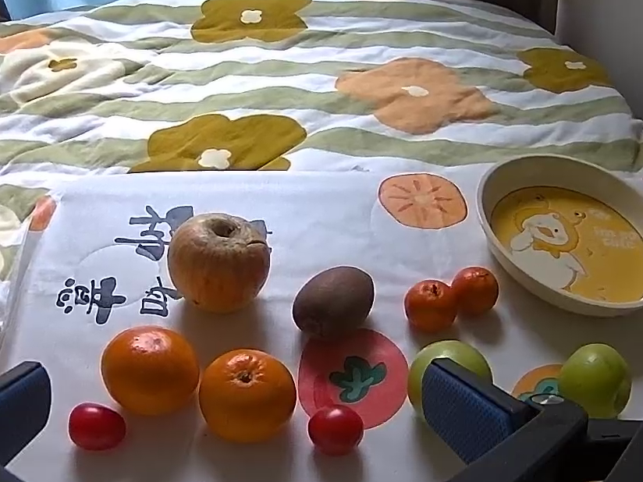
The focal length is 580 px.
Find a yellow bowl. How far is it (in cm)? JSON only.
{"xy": [534, 170], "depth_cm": 51.3}
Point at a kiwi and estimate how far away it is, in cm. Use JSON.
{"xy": [339, 297], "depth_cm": 39.6}
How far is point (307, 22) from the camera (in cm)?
127.4
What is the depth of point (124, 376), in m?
0.341
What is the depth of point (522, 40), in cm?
123.5
